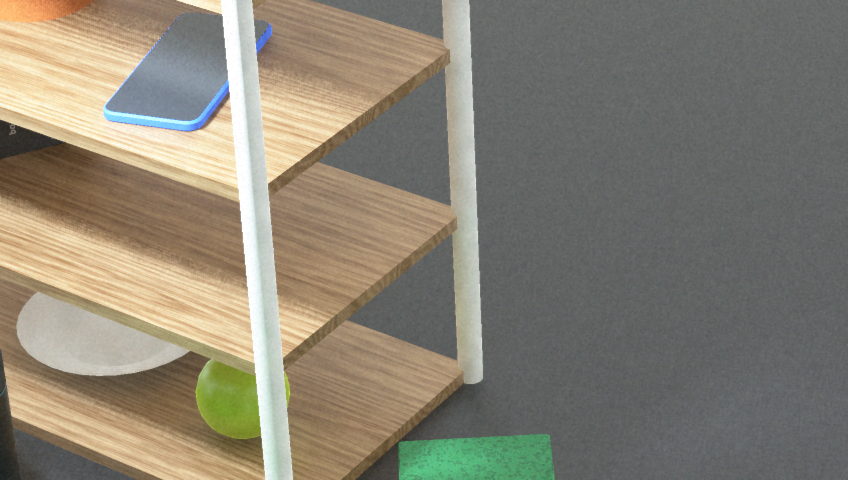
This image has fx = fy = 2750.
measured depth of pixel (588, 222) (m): 2.4
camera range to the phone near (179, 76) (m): 2.0
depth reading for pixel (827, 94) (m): 2.5
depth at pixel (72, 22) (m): 2.1
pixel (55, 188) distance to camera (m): 2.2
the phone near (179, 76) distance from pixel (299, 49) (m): 0.1
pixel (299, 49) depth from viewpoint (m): 2.0
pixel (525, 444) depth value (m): 2.1
